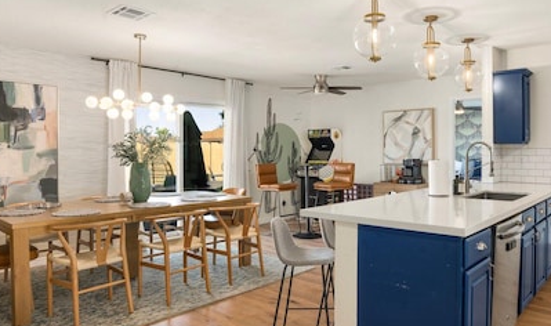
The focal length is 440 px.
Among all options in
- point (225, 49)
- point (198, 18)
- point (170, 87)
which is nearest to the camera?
point (198, 18)

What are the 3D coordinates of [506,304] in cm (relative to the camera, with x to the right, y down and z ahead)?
(143, 88, 257)

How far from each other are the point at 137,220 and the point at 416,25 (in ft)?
9.95

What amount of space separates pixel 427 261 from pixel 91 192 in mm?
4518

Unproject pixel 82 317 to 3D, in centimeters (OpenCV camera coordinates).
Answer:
(-146, 118, 343)

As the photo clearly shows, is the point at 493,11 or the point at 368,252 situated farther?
the point at 493,11

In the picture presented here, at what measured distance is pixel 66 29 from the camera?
4.23 m

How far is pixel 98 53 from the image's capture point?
5189 millimetres

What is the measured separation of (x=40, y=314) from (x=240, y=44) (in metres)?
3.09

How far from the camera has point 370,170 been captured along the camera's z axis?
7615 millimetres

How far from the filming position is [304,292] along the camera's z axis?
12.7 ft

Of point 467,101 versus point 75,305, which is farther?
point 467,101

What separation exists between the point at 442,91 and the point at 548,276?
356 centimetres

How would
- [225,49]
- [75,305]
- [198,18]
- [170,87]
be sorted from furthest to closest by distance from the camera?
[170,87]
[225,49]
[198,18]
[75,305]

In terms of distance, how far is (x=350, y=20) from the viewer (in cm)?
380

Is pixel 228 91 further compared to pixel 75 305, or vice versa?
pixel 228 91

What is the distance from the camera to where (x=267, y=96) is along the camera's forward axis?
768cm

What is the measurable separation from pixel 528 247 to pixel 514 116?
1.82 m

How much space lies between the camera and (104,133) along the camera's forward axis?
559 cm

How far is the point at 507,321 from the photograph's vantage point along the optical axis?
8.57ft

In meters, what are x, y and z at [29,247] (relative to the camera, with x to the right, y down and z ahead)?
(-1.89, 0.66, 3.52)

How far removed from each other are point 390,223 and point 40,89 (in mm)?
4443

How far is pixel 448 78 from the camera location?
21.7ft
